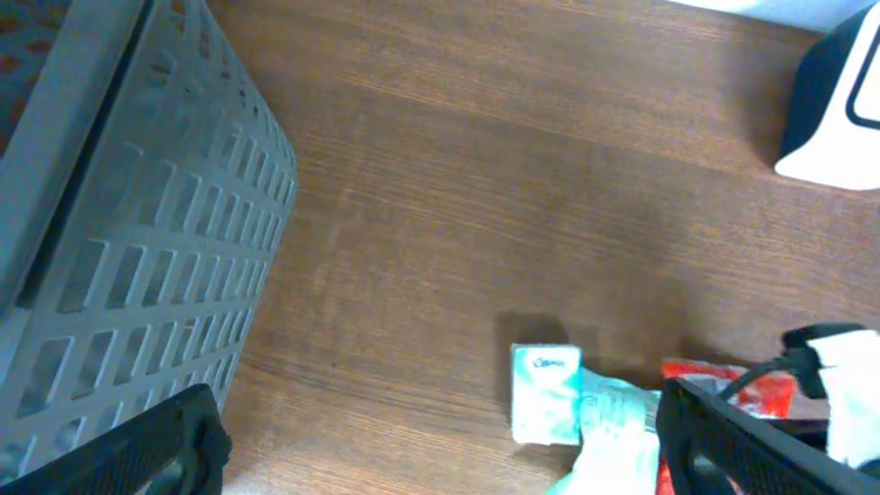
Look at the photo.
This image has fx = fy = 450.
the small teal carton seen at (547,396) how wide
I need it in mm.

I'd say 53 mm.

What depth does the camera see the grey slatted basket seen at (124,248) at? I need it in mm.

181 mm from the camera.

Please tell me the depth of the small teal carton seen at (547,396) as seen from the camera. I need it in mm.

I'd estimate 342 mm.

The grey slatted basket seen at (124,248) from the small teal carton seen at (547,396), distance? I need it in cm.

roughly 29.0 cm

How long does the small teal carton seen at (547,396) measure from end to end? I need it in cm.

Looks like 7.8 cm.

